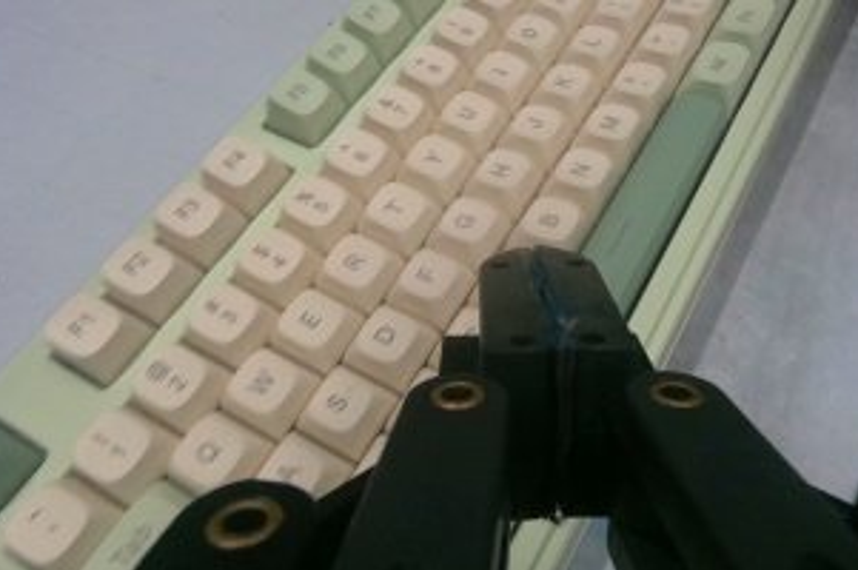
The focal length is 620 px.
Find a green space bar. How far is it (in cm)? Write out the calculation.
Position in the image: (648, 206)
Edge pixels: (624, 180), (682, 211)
Span in the image = √((682 − 624)² + (211 − 180)²) = 66 px
Physical span ≈ 1.7 cm
Depth = focal length × physical span / span in the image = 620 × 1.7 / 66 = 16.0 cm
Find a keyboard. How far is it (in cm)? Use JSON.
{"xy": [474, 126], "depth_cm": 17.4}
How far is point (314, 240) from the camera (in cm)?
15.9
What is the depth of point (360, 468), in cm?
13.4
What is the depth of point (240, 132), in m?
0.182
